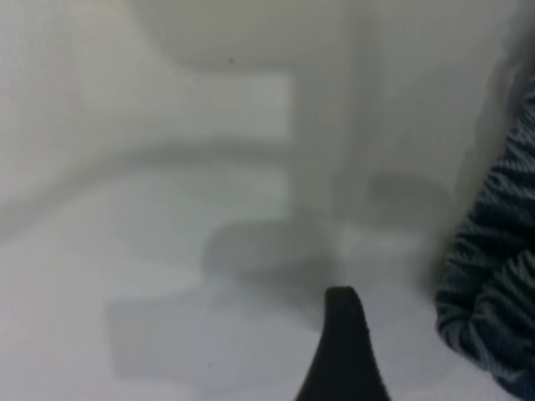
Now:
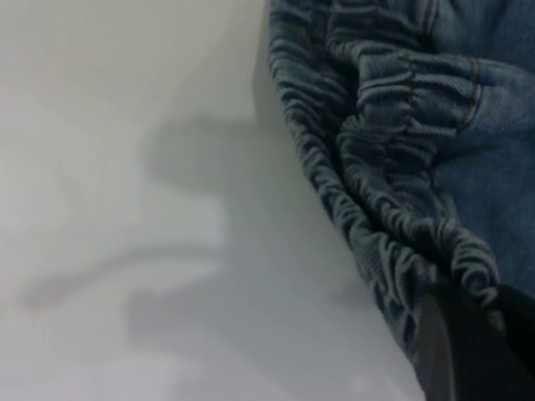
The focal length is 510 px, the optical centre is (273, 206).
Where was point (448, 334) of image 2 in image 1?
on the gripper
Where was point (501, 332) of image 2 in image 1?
on the gripper
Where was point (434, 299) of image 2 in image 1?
on the gripper
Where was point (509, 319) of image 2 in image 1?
on the gripper
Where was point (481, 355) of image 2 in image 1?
on the gripper
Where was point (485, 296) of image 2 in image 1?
on the gripper
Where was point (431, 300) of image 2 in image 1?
on the gripper
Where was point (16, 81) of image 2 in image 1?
out of view
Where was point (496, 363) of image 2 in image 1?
on the gripper
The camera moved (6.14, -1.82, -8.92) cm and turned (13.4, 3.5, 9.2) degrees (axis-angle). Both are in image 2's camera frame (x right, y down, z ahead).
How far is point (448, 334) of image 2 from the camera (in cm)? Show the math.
Same point in image 1: it moves with the camera, so can't triangulate
Depth: about 10.1 cm
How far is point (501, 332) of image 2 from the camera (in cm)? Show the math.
Same point in image 1: it moves with the camera, so can't triangulate
Depth: about 10.2 cm
